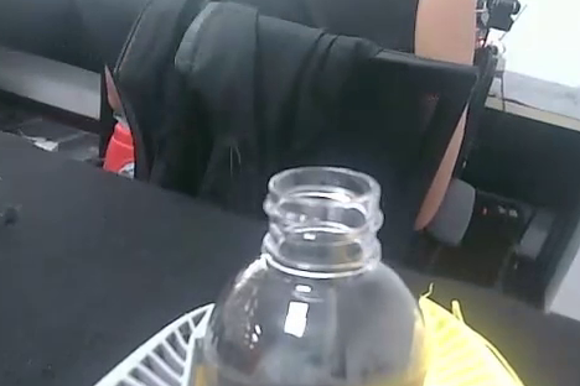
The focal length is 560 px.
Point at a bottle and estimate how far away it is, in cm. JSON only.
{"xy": [315, 353], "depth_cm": 9.4}
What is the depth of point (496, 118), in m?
1.669
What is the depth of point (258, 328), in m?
0.099
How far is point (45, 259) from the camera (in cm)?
38.2
